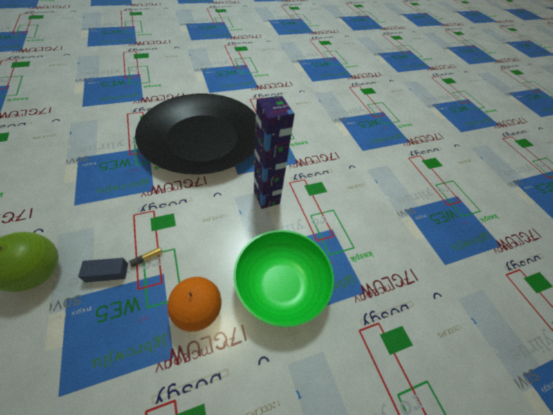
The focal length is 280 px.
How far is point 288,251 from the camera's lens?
1.387 feet

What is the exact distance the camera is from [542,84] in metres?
0.84

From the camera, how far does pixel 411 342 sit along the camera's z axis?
372mm

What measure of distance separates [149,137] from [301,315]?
429 mm

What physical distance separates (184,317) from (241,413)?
0.12 metres

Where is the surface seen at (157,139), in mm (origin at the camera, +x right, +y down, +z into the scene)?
(-232, -133, 544)

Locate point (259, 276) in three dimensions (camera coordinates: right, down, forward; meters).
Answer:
(-0.025, 0.100, 0.403)

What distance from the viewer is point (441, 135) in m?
0.64

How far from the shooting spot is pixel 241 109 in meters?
0.61

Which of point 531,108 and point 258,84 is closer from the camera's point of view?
point 258,84

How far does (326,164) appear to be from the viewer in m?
0.56

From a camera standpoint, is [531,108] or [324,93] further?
[531,108]

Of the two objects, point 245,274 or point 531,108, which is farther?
point 531,108

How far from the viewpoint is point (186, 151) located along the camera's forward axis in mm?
537

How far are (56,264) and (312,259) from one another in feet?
1.14

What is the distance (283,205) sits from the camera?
19.16 inches

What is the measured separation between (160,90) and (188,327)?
0.56 meters
